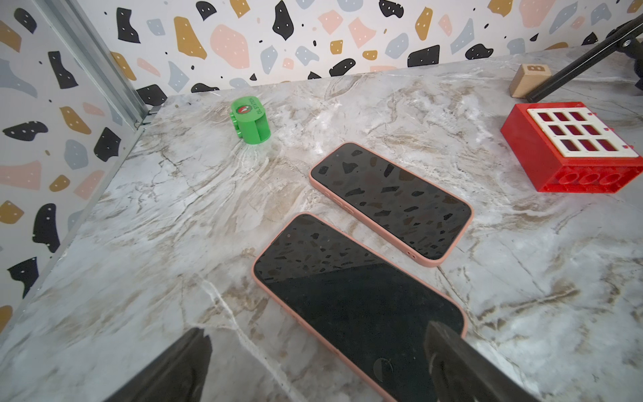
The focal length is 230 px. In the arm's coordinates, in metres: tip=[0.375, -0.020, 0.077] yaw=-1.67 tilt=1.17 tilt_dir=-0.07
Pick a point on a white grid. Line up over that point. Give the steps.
White grid: pixel (574, 146)
Going straight down, the gripper lands at: (325, 364)
Error right in the picture ≈ 0.230 m
Error up in the picture ≈ 0.149 m
Picture right, in the arm's axes = (cos(yaw), sin(yaw)) = (cos(-1.67), sin(-1.67)) = (-0.099, -0.995)
Picture up, in the arm's axes = (-sin(yaw), cos(yaw)) = (0.995, -0.099)
Move = error right × picture right + error up × picture up = 0.230 × (-0.099, -0.995) + 0.149 × (0.995, -0.099) = (0.125, -0.244) m
New position = tip + move = (0.375, -0.020) + (0.125, -0.244) = (0.500, -0.264) m
Length of the move = √(0.125² + (-0.244)²) = 0.274 m
Lined up to begin with (within 0.02 m)? 0.274 ≥ 0.02, so no
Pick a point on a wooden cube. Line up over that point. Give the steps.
Wooden cube: pixel (529, 80)
Going straight down, the gripper lands at: (325, 364)
Error right in the picture ≈ 0.276 m
Error up in the picture ≈ 0.289 m
Picture right, in the arm's axes = (cos(yaw), sin(yaw)) = (cos(-1.67), sin(-1.67)) = (-0.099, -0.995)
Picture up, in the arm's axes = (-sin(yaw), cos(yaw)) = (0.995, -0.099)
Move = error right × picture right + error up × picture up = 0.276 × (-0.099, -0.995) + 0.289 × (0.995, -0.099) = (0.260, -0.303) m
New position = tip + move = (0.375, -0.020) + (0.260, -0.303) = (0.635, -0.323) m
Length of the move = √(0.260² + (-0.303)²) = 0.399 m
Lined up to begin with (within 0.02 m)? 0.399 ≥ 0.02, so no
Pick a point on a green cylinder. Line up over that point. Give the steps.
Green cylinder: pixel (251, 120)
Going straight down, the gripper lands at: (325, 364)
Error right in the picture ≈ -0.083 m
Error up in the picture ≈ 0.231 m
Picture right, in the arm's axes = (cos(yaw), sin(yaw)) = (cos(-1.67), sin(-1.67)) = (-0.099, -0.995)
Picture up, in the arm's axes = (-sin(yaw), cos(yaw)) = (0.995, -0.099)
Move = error right × picture right + error up × picture up = -0.083 × (-0.099, -0.995) + 0.231 × (0.995, -0.099) = (0.238, 0.060) m
New position = tip + move = (0.375, -0.020) + (0.238, 0.060) = (0.613, 0.040) m
Length of the move = √(0.238² + 0.060²) = 0.245 m
Lined up to begin with (within 0.02 m)? 0.245 ≥ 0.02, so no
